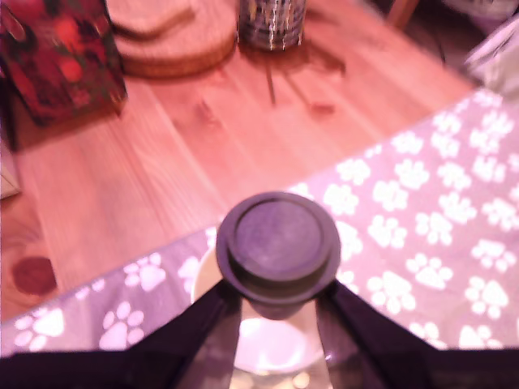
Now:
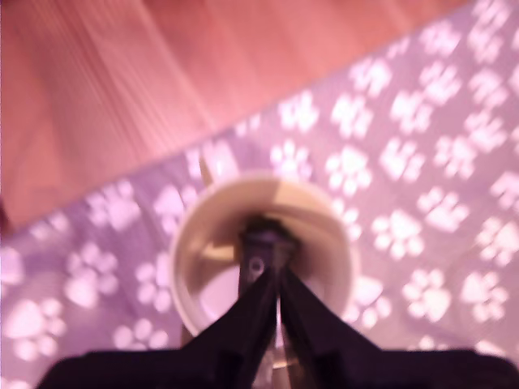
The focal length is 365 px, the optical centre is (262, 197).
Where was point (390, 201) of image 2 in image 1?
[381, 264]
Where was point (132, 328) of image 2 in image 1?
hidden
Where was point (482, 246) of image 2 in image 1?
[472, 302]
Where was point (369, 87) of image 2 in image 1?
[353, 179]
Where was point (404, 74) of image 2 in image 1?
[380, 168]
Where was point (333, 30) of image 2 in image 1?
[320, 141]
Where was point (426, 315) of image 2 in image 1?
hidden
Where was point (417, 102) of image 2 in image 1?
[394, 188]
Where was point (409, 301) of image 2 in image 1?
hidden
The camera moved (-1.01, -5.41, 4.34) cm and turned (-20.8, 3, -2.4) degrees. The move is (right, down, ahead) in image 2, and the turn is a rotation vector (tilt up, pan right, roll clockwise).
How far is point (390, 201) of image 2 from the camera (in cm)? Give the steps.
In image 1: (381, 264)
Lens distortion: small
Without the rotation = (381, 264) rotated by (20.8, -3, 2.4) degrees = (360, 135)
Shift in y = 135 - 201 = -66 px
Pixels from centre = 135 - 197 = -62 px
Depth = (focal length * move down - pixels from centre * move ahead) / shift = (365 * (-5.41) - (-62) * 4.34) / (-66) = (-1974.65 - (-269.08)) / (-66) = -1705.57 / (-66) = 25.8 cm
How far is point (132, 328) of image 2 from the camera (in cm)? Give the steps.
In image 1: hidden, so can't triangulate
Depth: about 21.1 cm
